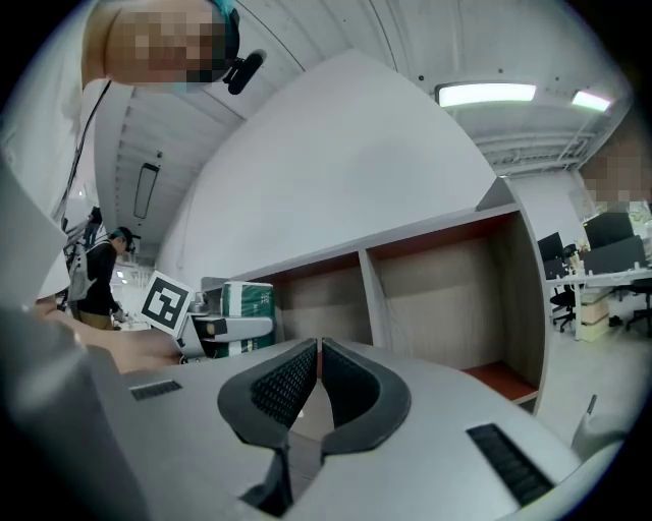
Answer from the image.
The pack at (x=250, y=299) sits 208 mm from the camera.
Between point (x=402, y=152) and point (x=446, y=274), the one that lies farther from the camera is point (x=402, y=152).
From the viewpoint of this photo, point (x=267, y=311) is 216 mm away.
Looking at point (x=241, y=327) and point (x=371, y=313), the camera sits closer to point (x=241, y=327).
